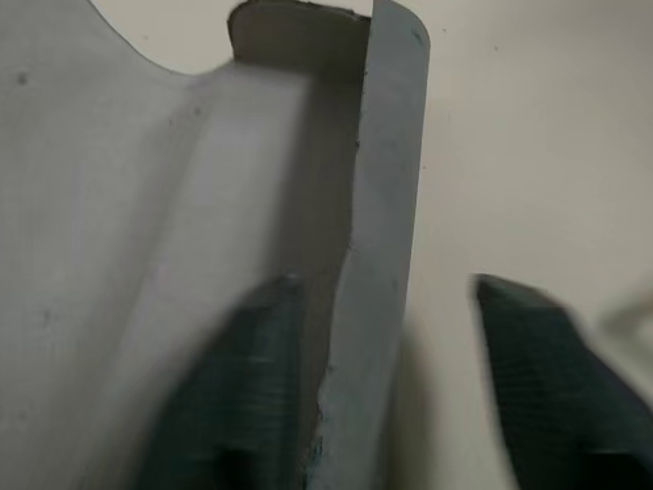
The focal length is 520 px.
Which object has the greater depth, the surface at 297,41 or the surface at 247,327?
surface at 297,41

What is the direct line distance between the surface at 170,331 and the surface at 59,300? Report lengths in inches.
1.1

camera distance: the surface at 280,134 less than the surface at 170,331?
no

